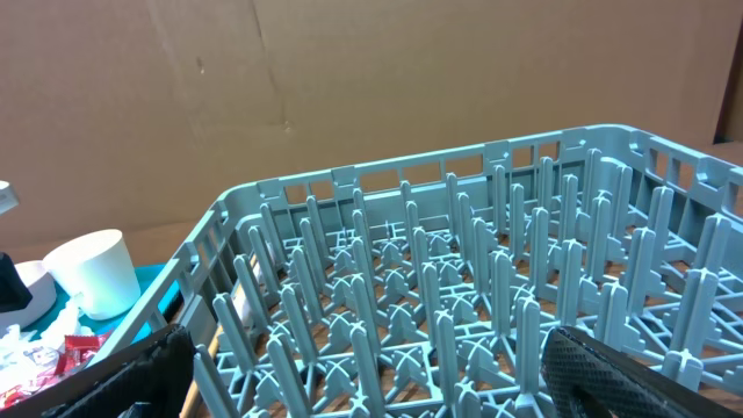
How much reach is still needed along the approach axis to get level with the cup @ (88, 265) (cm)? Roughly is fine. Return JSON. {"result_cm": 25}
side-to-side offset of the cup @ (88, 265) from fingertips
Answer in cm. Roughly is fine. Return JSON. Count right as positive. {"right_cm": -29}
